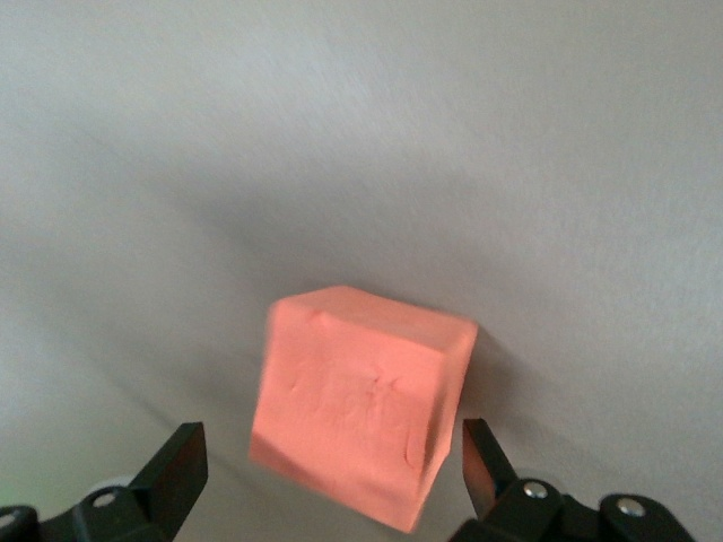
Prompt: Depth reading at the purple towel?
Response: not in the image

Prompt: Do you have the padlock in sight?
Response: no

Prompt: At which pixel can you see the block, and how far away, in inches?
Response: (359, 398), 5.6in

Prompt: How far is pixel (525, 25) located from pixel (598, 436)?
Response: about 5.9in

